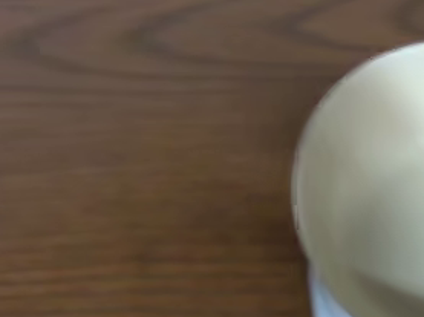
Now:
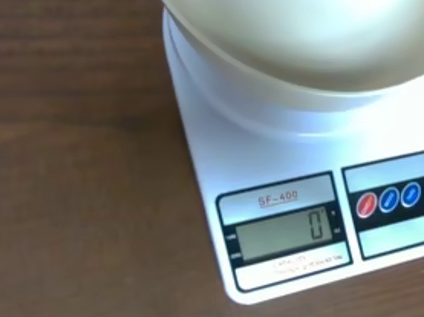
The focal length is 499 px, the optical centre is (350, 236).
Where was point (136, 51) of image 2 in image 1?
[284, 275]
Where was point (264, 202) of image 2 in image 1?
out of view
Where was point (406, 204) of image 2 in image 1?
out of view
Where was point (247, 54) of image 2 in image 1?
[387, 293]
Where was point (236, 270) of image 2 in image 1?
out of view
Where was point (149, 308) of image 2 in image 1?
out of view
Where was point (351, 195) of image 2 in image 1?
out of view
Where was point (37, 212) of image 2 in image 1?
out of view
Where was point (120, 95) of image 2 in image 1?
out of view
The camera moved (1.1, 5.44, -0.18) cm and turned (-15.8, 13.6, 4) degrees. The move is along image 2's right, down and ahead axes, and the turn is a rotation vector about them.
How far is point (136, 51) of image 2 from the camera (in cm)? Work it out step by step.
In image 1: (284, 275)
Lens distortion: small
With the camera's turn undone = (284, 275) rotated by (15.8, -13.6, -4) degrees = (152, 143)
Parallax in y = 143 − 51 = 92 px
Pixels from centre = 143 − 236 = -93 px
Depth = (focal length × move down − pixels from centre × move ahead) ÷ parallax = (499 × 5.44 − (-93) × (-0.18)) ÷ 92 = (2714.56 − 16.74) ÷ 92 = 2697.82 ÷ 92 = 29.3 cm
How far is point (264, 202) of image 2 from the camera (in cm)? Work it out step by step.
In image 1: out of view, so can't triangulate
Depth by eye ≈ 27.6 cm
